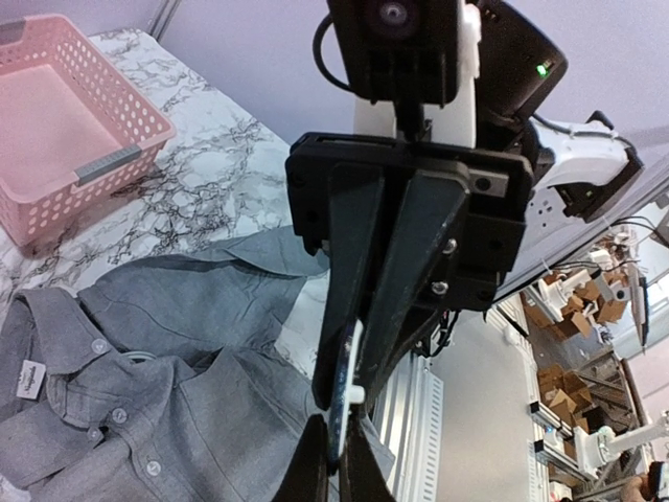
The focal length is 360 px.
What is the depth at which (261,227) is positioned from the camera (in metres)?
0.489

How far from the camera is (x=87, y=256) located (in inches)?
11.74

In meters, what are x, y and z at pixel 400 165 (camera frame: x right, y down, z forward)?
(0.024, -0.028, 0.120)

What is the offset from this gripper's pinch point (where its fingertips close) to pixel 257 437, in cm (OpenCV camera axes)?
(-6.5, 11.6, 18.5)

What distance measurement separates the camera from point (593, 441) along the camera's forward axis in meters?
0.722

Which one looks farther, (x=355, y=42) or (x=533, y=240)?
(x=533, y=240)

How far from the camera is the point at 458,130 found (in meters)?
0.130

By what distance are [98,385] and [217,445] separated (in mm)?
103

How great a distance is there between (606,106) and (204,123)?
0.742 metres

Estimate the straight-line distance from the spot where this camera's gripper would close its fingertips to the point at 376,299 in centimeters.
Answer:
4.0

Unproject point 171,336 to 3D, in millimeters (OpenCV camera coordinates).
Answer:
(-153, 87, 311)

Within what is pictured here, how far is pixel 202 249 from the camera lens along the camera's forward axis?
40.0 cm

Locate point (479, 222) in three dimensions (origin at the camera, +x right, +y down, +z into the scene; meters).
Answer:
(0.059, -0.009, 0.135)

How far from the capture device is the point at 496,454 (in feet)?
1.788

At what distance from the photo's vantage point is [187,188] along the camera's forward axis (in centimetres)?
43.6

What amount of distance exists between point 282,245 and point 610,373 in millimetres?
3463

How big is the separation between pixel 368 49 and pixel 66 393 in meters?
0.266

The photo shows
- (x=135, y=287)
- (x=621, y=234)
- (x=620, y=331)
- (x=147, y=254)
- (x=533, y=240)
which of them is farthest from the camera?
(x=620, y=331)

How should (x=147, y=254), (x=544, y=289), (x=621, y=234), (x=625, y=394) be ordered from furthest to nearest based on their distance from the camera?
(x=621, y=234), (x=625, y=394), (x=544, y=289), (x=147, y=254)

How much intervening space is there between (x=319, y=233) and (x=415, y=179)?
0.218 feet

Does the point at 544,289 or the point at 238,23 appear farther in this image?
the point at 544,289

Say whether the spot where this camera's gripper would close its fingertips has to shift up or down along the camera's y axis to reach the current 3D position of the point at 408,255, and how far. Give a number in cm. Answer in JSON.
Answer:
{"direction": "up", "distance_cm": 5.0}

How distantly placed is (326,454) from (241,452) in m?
0.238

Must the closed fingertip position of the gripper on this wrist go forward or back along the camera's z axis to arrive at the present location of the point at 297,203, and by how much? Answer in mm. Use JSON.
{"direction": "forward", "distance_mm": 58}

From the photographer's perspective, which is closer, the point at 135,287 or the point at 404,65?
the point at 404,65

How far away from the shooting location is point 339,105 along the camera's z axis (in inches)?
25.89

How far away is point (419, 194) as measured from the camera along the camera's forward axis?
0.108 metres
